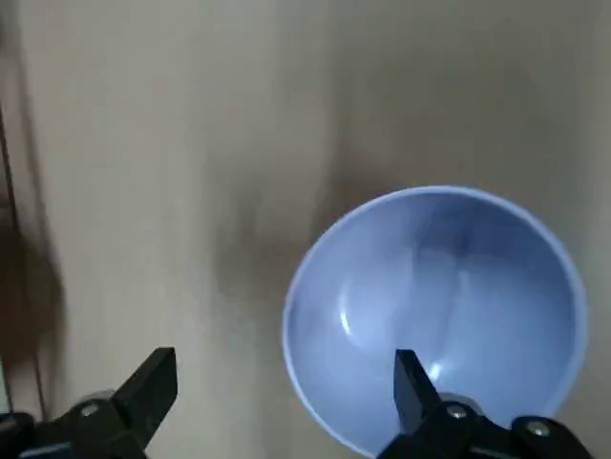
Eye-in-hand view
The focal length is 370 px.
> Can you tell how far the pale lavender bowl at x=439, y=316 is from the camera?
about 0.218 metres
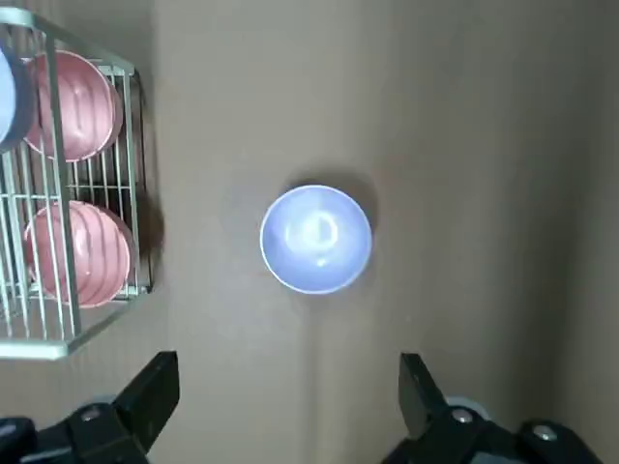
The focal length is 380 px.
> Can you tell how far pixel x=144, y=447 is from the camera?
about 0.112 metres
